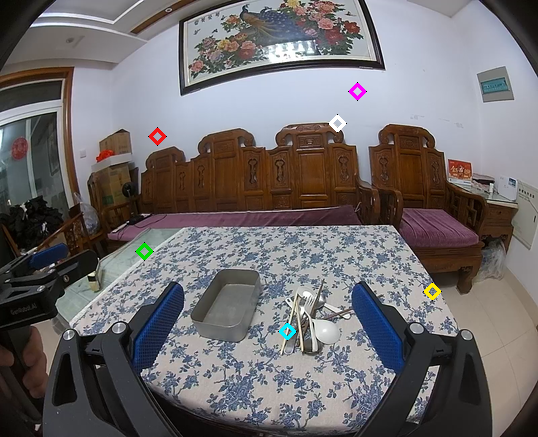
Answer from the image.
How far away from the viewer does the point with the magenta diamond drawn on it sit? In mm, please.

1247 mm.

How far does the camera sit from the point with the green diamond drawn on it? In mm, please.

865 mm.

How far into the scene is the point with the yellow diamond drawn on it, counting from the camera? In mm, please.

419 mm.

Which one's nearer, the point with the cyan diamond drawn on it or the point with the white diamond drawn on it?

The point with the cyan diamond drawn on it.

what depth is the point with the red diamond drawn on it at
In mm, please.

1794 mm.

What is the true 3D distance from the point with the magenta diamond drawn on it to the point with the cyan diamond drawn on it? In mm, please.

1666 mm.

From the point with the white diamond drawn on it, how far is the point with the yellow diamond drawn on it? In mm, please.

1379 mm.

